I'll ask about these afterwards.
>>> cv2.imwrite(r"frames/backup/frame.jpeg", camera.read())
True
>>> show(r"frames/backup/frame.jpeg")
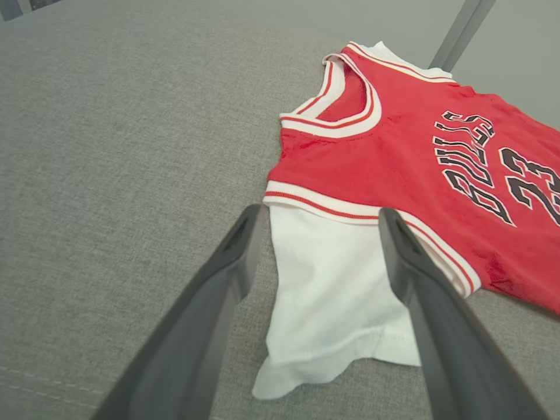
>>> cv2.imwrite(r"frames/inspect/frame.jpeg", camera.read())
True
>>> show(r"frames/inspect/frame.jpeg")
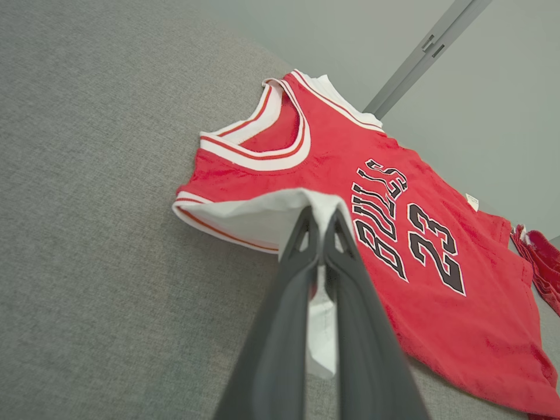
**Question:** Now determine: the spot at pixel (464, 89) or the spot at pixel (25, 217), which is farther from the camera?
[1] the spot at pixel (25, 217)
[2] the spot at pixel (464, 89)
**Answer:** [2]

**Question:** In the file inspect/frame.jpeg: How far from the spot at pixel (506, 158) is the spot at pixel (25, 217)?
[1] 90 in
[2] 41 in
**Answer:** [2]

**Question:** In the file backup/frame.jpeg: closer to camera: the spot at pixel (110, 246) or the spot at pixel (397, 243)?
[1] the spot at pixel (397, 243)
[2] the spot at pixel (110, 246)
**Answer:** [1]

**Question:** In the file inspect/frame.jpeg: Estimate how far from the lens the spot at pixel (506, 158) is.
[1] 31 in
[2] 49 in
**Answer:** [1]

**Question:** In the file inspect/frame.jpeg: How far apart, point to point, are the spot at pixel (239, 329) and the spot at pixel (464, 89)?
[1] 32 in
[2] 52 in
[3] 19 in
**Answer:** [1]

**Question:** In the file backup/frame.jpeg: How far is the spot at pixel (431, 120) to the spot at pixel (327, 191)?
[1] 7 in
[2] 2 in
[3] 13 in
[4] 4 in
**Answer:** [1]

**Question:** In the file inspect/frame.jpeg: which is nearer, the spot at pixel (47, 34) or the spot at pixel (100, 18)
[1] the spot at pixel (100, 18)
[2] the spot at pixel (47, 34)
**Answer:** [2]

